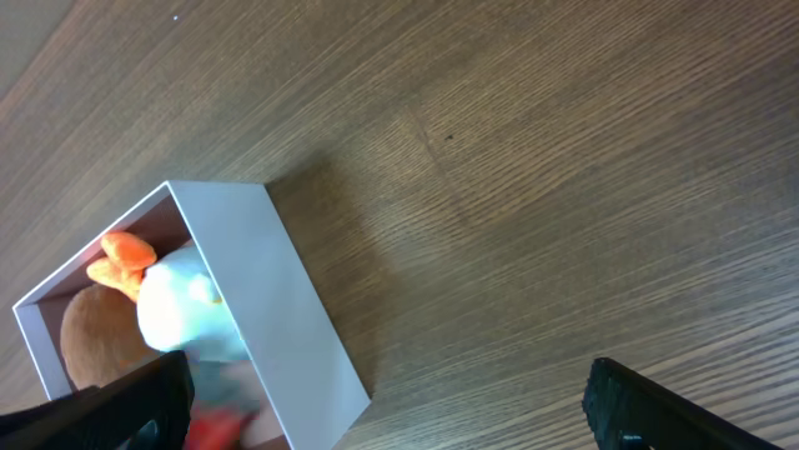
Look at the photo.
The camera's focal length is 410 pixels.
Seen from the wrist camera, the white plush near (181, 306) is offset from the fingertips by 0.149 m to the left.
Seen from the wrist camera, the container near (294, 288) is offset from the fingertips by 0.076 m to the left.
The forward offset of the container near (294, 288) from the gripper's fingertips along the tool axis is 0.178 m.
